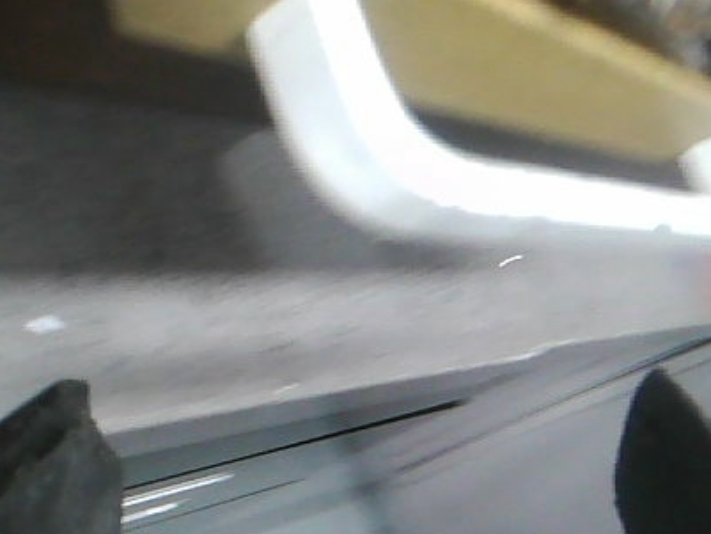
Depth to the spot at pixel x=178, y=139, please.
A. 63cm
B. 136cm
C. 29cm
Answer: C. 29cm
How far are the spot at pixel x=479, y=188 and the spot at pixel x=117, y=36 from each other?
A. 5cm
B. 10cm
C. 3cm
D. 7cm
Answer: A. 5cm
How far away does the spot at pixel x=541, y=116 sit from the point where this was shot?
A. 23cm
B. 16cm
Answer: B. 16cm
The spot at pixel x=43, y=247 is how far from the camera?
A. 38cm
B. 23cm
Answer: B. 23cm
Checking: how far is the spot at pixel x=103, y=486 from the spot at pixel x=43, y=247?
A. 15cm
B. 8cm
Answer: A. 15cm
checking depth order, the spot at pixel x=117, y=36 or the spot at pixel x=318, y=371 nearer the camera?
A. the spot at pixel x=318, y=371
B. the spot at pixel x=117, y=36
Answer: B. the spot at pixel x=117, y=36
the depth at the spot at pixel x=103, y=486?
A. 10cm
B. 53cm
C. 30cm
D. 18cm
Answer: A. 10cm
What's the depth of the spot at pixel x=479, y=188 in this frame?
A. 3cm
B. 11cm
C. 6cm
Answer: B. 11cm
